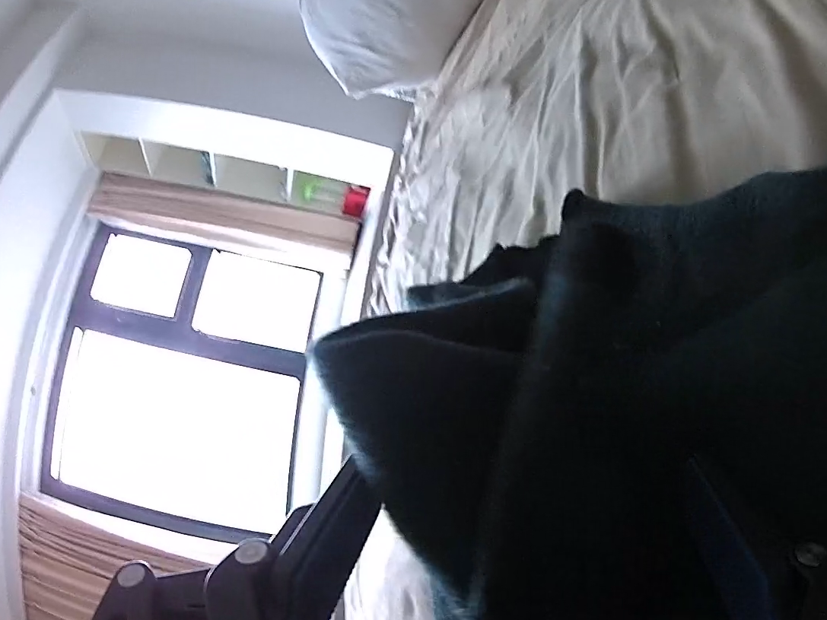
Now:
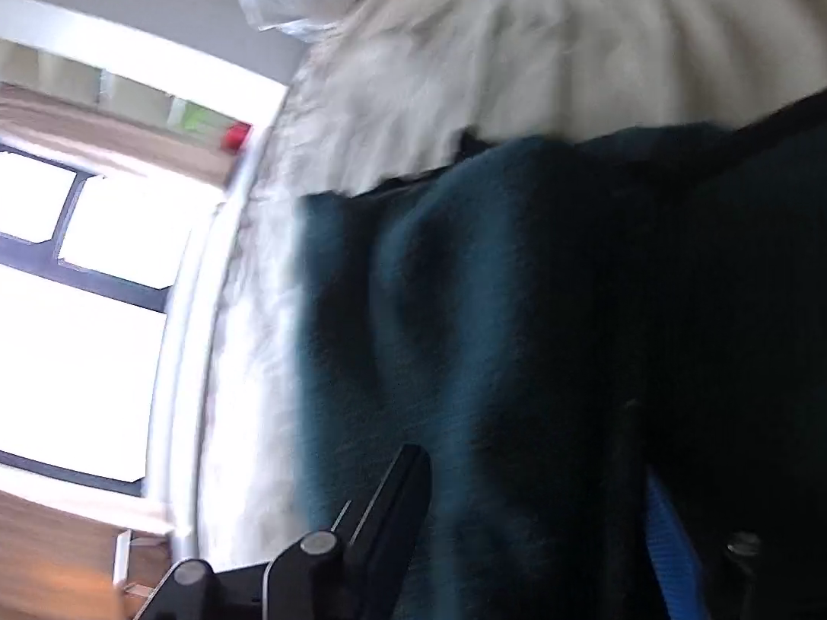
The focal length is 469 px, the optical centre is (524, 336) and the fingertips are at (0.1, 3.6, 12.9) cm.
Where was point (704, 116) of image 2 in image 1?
out of view
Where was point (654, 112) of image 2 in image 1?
[787, 148]
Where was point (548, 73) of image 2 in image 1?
[654, 112]
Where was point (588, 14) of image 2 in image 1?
[680, 38]
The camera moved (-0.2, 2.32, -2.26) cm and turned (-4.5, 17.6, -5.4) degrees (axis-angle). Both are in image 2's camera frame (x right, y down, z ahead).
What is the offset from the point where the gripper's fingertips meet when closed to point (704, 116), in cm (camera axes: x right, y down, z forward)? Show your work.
Same point in image 1: out of view, so can't triangulate
Depth by eye: about 15.6 cm
Right of the camera: about 6.9 cm
Down from the camera: about -8.5 cm
Offset = (right, down, depth) - fingertips = (6.9, -8.5, 15.6) - (0.1, 3.6, 12.9) = (6.8, -12.1, 2.7) cm
If I closed now, would that point be between the fingertips? no
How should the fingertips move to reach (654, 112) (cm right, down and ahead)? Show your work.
Same point in image 1: (787, 148)
Lens distortion: too large to triangulate
Depth by eye: about 17.3 cm
Right of the camera: about 5.4 cm
Down from the camera: about -9.3 cm
Offset = (right, down, depth) - fingertips = (5.4, -9.3, 17.3) - (0.1, 3.6, 12.9) = (5.3, -12.9, 4.4) cm
If I closed now, would that point be between the fingertips? no
